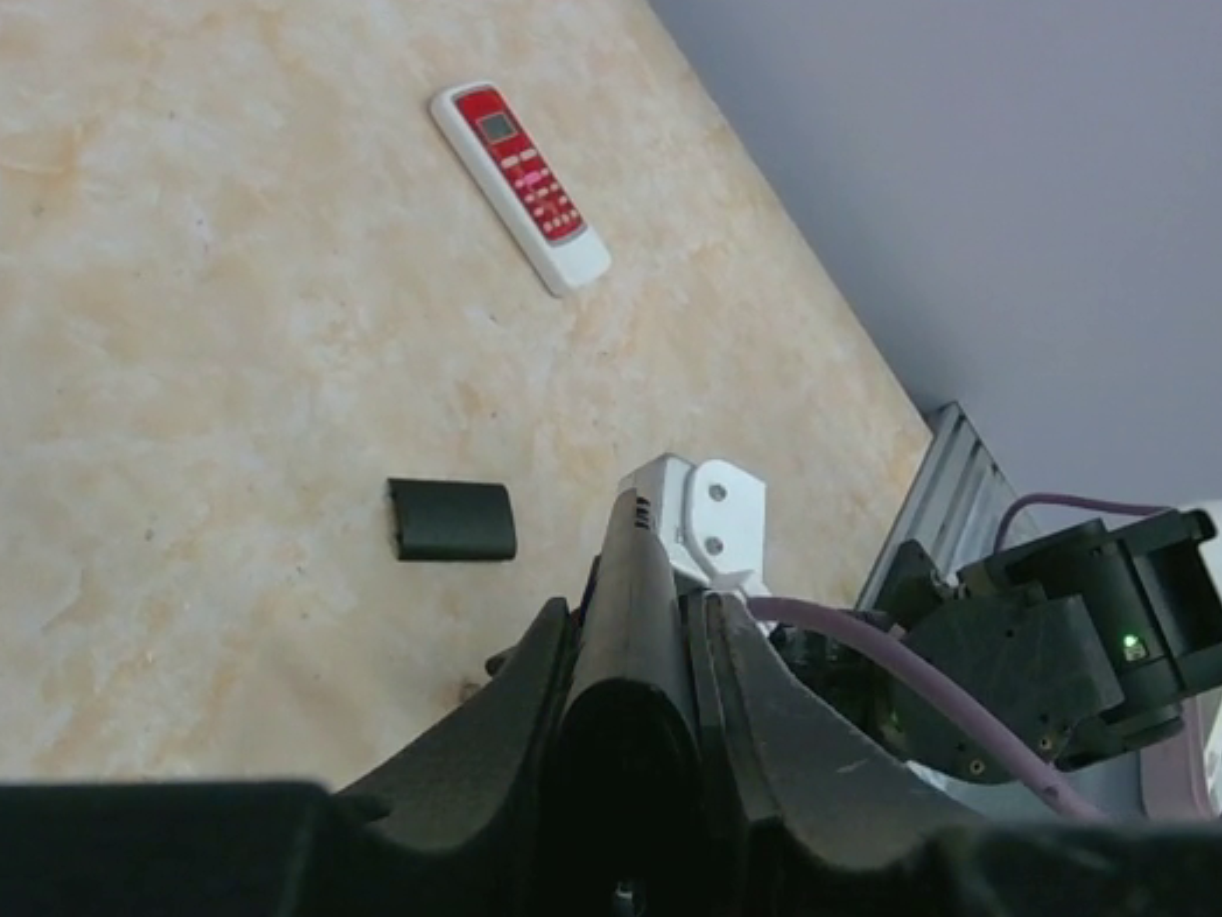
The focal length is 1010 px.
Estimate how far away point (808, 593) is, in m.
0.67
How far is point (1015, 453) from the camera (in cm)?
94.2
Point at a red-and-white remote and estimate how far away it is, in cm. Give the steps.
Pixel: (483, 131)
Edges: (456, 88), (586, 281)
Size in pixels = sqrt((586 - 456)**2 + (281 - 88)**2) = 233 px
Actual size ~ 13.1 cm
Distance from the camera = focal length * actual size / size in pixels = 1010 * 13.1 / 233 = 56.8 cm
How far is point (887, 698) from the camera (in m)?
0.32
